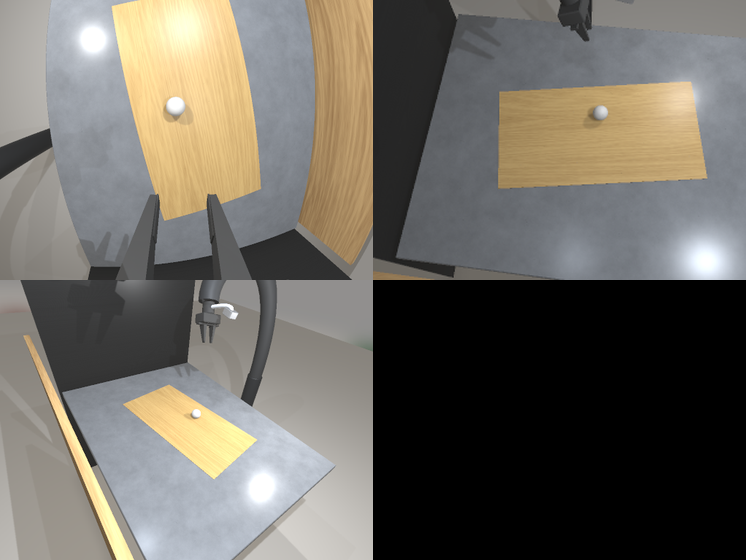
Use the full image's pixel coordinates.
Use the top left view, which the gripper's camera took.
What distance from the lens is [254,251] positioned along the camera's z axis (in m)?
0.582

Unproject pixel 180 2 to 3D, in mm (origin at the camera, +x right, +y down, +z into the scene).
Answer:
(-13, -333, 384)

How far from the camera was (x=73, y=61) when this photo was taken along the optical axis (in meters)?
0.365

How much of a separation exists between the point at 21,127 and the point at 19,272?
1.577m

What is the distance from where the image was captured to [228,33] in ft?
1.391

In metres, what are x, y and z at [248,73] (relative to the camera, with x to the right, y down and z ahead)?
(0.162, -0.171, 0.459)

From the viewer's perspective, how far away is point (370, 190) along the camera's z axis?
36.1 cm

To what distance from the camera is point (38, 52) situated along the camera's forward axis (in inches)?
32.60

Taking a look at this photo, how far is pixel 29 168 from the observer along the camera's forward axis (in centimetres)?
95.7

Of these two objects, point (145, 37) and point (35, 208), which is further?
point (35, 208)

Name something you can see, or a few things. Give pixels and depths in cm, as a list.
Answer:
- ball [175, 106]: 39.6 cm

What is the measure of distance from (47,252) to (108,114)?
1.544m

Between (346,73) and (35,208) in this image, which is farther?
(35,208)

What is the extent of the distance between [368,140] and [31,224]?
1.915 meters

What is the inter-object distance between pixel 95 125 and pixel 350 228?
808 mm

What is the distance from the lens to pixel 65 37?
34.7 cm

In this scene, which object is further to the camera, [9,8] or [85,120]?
[9,8]

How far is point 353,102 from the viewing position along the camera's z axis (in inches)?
16.15
